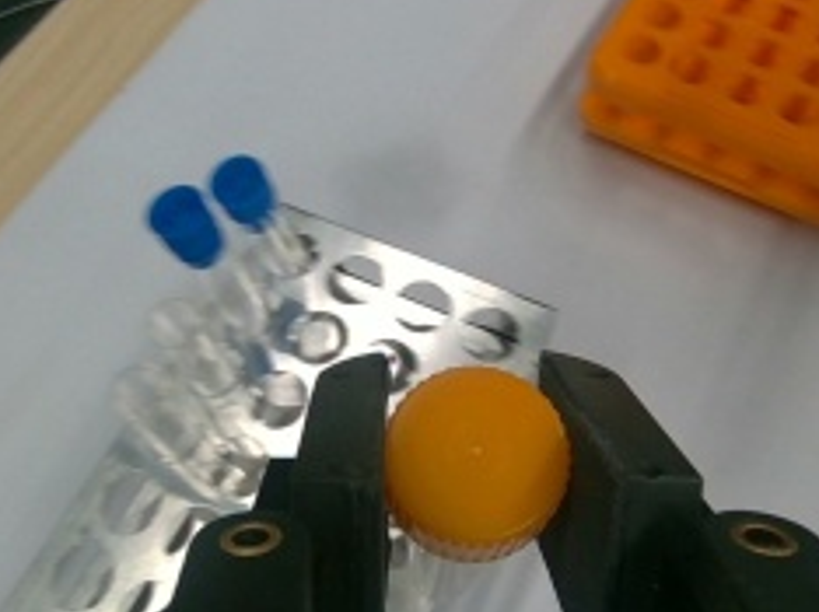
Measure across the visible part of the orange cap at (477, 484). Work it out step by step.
Physical size: about 2.3 cm
Endpoints: (477, 368), (477, 557)
Size in pixels = 557 - 368 = 189 px
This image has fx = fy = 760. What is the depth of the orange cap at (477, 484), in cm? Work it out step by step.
Depth = focal length * physical size / size in pixels = 760 * 2.3 / 189 = 9.2 cm
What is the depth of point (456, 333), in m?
0.235
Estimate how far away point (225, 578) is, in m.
0.066
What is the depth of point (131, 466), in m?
0.221
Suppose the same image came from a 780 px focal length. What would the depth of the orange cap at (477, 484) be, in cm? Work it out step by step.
Depth = focal length * physical size / size in pixels = 780 * 2.3 / 189 = 9.5 cm
